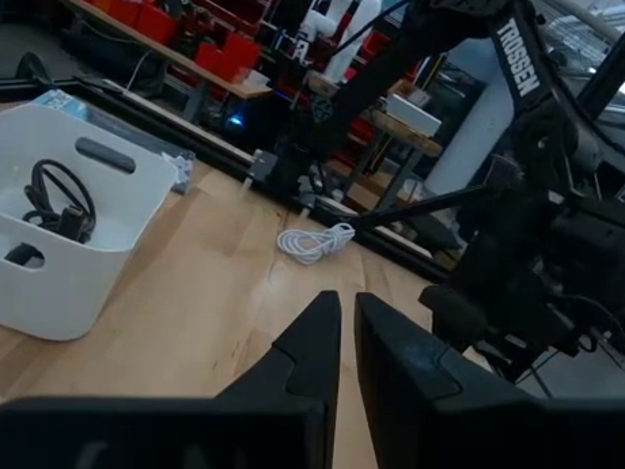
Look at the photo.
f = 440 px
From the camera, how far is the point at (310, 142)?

67.7 cm

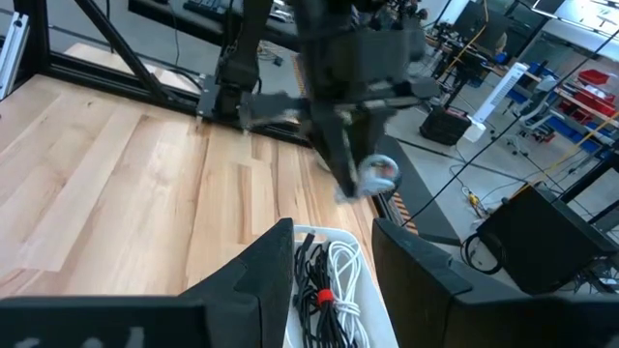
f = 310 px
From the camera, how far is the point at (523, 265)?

215.5 cm

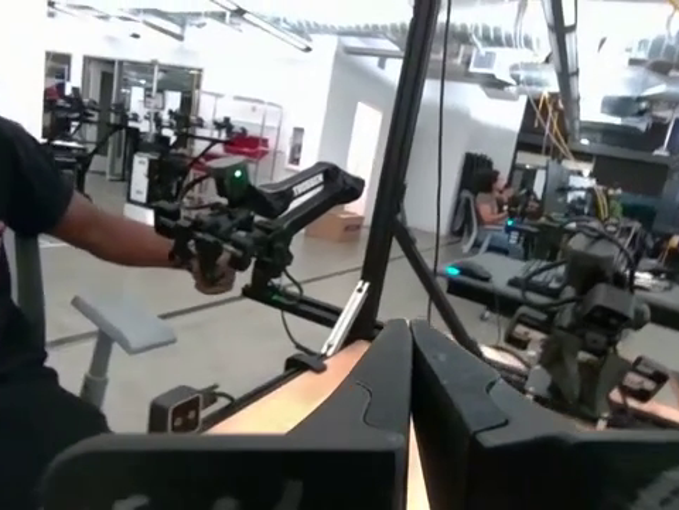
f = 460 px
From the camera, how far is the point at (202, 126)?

487.6 cm

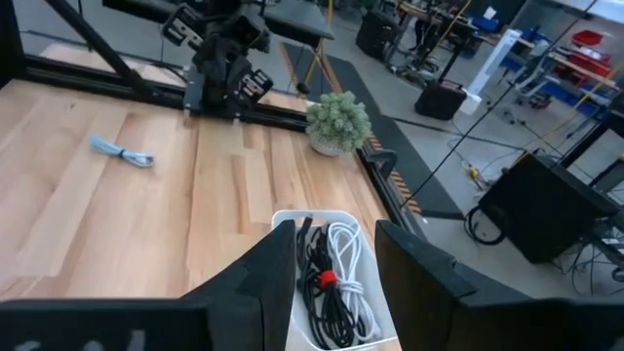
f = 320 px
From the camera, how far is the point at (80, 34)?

57.4 cm

